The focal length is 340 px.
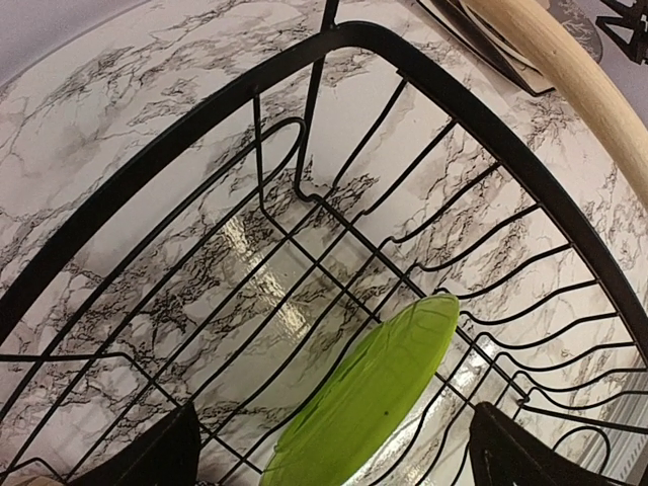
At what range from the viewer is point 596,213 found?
13.45 inches

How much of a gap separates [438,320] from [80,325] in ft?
0.80

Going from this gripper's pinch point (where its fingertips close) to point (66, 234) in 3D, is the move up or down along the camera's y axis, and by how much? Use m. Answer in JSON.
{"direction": "up", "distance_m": 0.058}

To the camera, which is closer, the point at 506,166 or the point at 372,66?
the point at 506,166

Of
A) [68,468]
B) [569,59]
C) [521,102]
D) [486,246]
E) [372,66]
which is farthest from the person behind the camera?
[521,102]

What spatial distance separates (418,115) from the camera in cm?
30.6

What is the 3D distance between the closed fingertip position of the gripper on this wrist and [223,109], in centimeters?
10.6

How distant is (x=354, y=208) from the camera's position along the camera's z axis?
0.27m

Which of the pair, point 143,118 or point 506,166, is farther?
point 143,118

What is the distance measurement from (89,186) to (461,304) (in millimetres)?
323

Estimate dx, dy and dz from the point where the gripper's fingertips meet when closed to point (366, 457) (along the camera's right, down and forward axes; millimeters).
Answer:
(10, 13, 2)

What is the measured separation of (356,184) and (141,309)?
0.19 m

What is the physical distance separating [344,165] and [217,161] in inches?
4.06

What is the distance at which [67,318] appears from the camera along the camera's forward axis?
0.662 feet

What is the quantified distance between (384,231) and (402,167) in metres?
0.06

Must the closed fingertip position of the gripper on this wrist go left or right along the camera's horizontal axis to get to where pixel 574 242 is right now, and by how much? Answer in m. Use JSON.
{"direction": "right", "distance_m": 0.110}

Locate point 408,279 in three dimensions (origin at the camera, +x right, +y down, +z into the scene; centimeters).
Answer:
(6.2, 2.4, 26.5)

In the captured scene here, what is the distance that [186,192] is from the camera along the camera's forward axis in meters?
0.24

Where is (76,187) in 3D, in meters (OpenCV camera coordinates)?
(-0.208, -0.051, 0.224)

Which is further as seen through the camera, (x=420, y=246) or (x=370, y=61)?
(x=370, y=61)

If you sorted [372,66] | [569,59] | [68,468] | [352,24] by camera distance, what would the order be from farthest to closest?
[372,66]
[68,468]
[352,24]
[569,59]

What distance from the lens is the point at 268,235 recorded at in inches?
9.85

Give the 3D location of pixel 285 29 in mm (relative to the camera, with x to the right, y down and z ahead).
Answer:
(-47, -226, 300)

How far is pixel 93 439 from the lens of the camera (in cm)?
18.6

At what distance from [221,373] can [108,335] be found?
0.09 m

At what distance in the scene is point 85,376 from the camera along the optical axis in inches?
7.73

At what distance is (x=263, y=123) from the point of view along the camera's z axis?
10.62 inches
